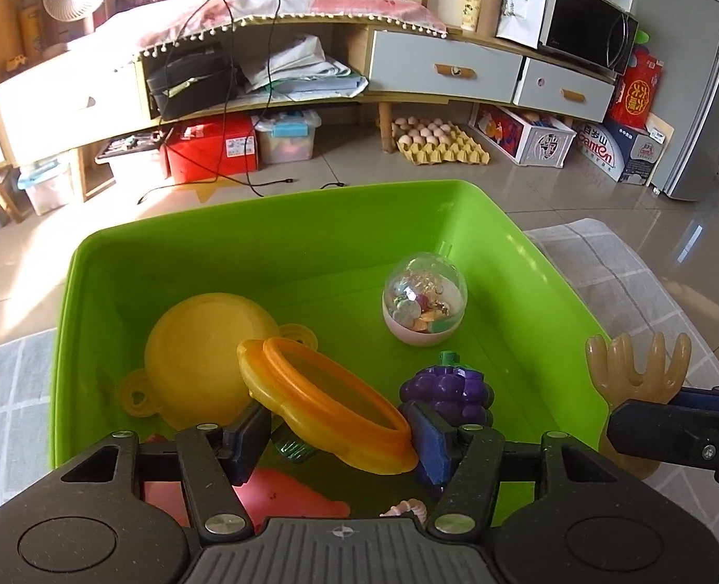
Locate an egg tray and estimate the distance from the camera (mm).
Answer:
(440,140), 1133 mm

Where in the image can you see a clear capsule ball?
[426,302]

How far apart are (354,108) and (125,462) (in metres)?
1.287

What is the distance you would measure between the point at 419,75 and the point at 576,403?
95.5 cm

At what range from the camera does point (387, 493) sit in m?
0.167

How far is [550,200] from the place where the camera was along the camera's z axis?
1.085 meters

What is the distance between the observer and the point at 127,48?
0.610m

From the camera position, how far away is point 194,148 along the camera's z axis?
85.9cm

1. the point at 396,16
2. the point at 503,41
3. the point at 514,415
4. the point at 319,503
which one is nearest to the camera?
the point at 319,503

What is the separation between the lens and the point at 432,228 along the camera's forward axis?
26.9 cm

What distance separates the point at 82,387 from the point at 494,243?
0.241 m

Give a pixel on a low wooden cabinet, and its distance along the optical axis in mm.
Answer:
[290,35], 818 mm

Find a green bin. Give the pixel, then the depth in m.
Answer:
[290,217], 0.219 m

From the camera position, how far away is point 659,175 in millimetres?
1287

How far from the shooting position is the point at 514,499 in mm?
166

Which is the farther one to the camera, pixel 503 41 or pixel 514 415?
pixel 503 41

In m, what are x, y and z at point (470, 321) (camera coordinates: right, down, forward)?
(0.074, 0.019, 0.250)

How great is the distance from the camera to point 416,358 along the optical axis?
0.223 metres

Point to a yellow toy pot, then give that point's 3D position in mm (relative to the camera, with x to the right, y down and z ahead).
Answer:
(203, 353), at (-72, 28, 168)

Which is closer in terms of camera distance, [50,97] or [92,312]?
[92,312]

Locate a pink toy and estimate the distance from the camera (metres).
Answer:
[280, 494], 0.117 metres

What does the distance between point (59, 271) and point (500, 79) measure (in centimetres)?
126.0

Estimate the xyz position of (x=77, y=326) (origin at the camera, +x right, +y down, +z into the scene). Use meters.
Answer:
(-0.126, 0.013, 0.141)
